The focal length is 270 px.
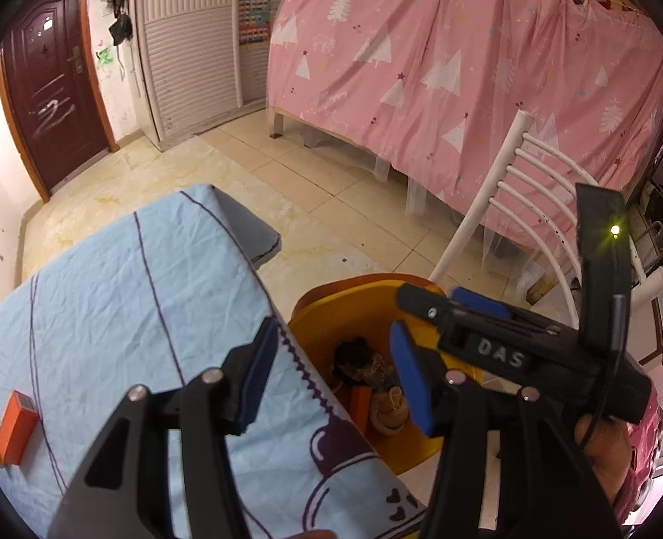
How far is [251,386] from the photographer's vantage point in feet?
0.261

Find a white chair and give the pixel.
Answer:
[503,184]

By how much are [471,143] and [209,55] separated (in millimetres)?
1849

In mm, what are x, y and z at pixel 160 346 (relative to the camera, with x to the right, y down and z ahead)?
(-117, 54, 151)

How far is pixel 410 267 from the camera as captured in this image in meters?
1.163

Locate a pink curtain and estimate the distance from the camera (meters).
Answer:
[459,76], 0.798 meters

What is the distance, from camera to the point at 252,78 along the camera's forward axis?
1.775 meters

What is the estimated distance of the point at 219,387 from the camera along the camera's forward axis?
0.072 m

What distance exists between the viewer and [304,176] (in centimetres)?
147.0

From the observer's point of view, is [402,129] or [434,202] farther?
[434,202]

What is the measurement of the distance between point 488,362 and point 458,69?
120.5cm

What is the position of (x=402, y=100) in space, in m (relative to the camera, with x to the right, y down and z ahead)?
(0.323, -0.771, 1.009)

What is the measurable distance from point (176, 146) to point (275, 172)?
93.9 centimetres

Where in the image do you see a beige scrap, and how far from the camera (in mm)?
(390, 414), 368 mm

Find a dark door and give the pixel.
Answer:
(49, 98)

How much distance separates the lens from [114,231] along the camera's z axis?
0.200 m

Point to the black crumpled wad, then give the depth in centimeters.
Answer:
(356,355), 41.2 centimeters

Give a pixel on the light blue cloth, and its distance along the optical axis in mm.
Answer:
[113, 314], 156 mm

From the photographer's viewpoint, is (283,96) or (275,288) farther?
(283,96)

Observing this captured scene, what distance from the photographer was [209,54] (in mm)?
1312

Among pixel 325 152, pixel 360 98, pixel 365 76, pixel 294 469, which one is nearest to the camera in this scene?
pixel 294 469

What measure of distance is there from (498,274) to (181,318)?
1385 millimetres

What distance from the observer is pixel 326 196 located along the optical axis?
1.385 metres
